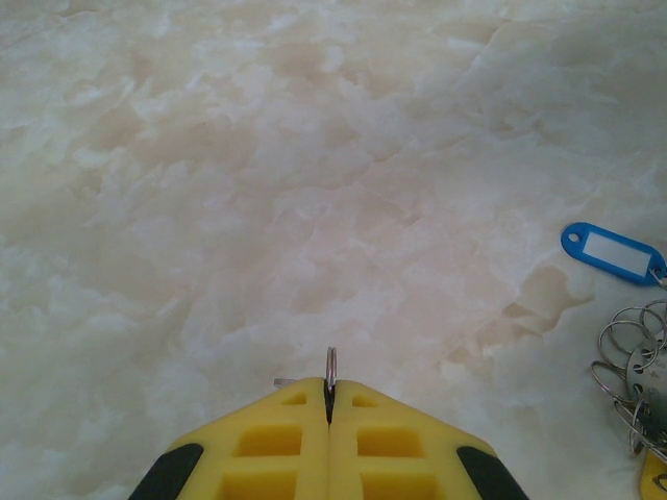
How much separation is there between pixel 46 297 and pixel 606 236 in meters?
0.301

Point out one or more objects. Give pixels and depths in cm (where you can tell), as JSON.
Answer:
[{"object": "blue tag", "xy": [613, 253], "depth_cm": 20.8}, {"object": "small silvery split ring", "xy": [331, 367]}]

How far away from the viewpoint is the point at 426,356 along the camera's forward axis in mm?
196

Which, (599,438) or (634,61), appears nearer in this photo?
(599,438)

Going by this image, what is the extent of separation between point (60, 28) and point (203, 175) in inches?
7.77

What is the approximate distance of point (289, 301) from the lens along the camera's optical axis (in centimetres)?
21.2

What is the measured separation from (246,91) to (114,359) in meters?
0.185

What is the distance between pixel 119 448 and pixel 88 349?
0.053 metres

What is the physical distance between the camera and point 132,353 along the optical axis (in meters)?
0.206

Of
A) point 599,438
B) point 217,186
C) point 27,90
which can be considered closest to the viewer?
point 599,438

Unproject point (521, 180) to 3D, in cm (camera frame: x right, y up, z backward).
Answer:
(11.1, 4.1, -23.2)

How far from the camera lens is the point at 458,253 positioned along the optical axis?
216mm

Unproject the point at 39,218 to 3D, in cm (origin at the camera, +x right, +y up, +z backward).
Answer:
(-17.3, 2.1, -24.4)

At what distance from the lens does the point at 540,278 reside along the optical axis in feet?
0.682

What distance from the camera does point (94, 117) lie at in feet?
0.904

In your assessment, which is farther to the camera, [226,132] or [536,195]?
[226,132]

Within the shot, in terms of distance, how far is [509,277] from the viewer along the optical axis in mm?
209

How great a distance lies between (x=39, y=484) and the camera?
0.183 metres
